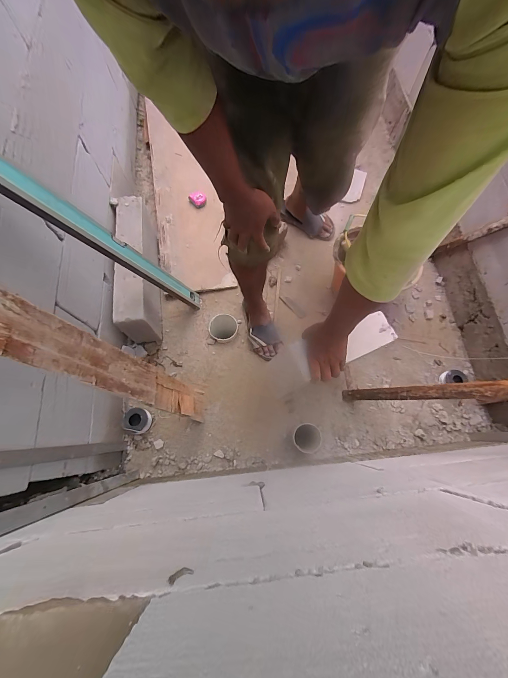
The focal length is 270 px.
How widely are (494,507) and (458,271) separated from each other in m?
1.084

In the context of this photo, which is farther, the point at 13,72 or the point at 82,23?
the point at 82,23

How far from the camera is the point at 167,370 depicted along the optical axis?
106.3 centimetres

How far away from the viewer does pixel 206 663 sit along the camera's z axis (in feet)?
0.442

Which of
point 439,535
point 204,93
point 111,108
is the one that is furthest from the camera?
point 111,108

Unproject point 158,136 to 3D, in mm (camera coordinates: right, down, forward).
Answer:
(-499, -1055, 1422)

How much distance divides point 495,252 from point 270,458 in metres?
1.067

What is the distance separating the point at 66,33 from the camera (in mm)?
884

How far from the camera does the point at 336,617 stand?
0.156 meters

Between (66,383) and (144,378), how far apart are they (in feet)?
0.631

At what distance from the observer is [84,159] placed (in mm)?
920

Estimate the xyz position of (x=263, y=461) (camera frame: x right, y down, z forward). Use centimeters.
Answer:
(3.3, 42.7, 95.3)

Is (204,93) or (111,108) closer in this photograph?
(204,93)

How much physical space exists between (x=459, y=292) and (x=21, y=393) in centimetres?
146.9

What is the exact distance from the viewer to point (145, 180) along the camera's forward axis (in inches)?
55.62

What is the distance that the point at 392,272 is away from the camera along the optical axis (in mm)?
372

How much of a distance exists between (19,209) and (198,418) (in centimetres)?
77.1

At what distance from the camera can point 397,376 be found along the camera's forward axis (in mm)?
1061

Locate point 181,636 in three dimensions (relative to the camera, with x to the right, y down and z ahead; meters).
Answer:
(-0.042, 0.170, 0.156)

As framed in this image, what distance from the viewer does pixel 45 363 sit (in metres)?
0.447

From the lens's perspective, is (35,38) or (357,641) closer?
(357,641)

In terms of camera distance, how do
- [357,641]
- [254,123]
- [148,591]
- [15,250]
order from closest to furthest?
[357,641], [148,591], [254,123], [15,250]

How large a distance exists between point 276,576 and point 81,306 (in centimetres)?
84.2
